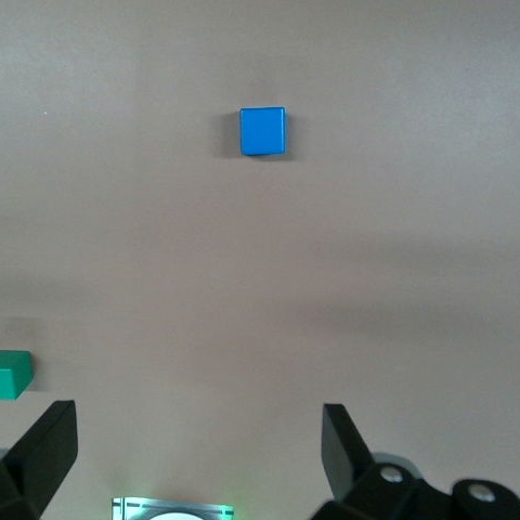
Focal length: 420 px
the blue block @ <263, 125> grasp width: 4.9 centimeters
